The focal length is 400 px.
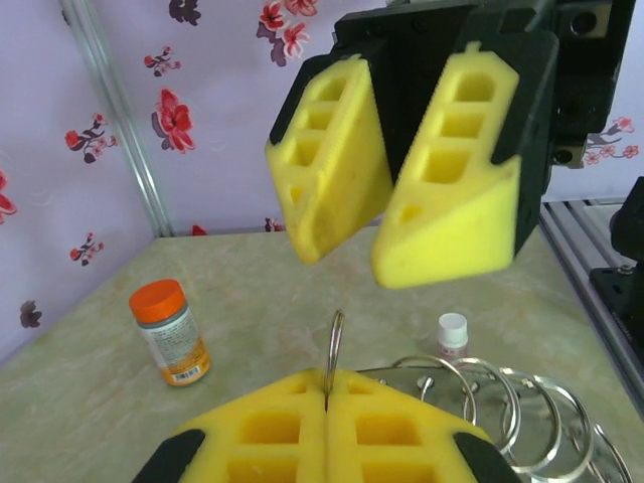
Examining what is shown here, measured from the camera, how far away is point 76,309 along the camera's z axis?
61.3cm

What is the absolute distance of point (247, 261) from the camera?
2.170ft

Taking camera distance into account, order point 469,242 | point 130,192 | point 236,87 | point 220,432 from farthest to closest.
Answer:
point 130,192
point 236,87
point 469,242
point 220,432

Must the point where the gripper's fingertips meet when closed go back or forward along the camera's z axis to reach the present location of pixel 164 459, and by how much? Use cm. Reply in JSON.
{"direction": "back", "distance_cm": 3.8}

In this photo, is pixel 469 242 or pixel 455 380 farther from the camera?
pixel 455 380

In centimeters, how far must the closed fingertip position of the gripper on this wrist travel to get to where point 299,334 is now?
38.8

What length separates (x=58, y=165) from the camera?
63.5cm

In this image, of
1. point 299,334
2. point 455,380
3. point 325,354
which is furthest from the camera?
point 299,334

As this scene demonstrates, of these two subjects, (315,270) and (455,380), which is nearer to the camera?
(455,380)

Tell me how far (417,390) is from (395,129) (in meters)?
0.292

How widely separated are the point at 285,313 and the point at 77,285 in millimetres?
388

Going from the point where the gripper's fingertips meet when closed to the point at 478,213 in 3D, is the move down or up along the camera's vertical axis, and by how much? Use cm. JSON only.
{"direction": "up", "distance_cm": 3.6}

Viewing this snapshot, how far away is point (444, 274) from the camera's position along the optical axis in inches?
3.98

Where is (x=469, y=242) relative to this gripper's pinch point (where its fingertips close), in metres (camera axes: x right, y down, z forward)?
(0.034, -0.030, 0.000)

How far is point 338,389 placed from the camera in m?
0.079

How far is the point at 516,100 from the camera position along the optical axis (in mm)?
93

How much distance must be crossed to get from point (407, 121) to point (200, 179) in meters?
0.702

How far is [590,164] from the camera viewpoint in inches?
24.37

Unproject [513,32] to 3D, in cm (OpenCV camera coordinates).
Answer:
(5.0, -5.4, 10.2)

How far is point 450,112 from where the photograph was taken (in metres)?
0.099

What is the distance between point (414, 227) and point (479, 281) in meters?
0.455

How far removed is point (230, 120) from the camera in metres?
0.722

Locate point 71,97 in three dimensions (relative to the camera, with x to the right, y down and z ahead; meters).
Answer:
(-0.425, -0.245, 0.665)

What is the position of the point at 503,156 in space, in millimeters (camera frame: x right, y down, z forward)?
(41, -19, 88)

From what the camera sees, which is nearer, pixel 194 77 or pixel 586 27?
pixel 586 27

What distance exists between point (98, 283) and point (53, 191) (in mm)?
173

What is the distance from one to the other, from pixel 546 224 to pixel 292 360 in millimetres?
438
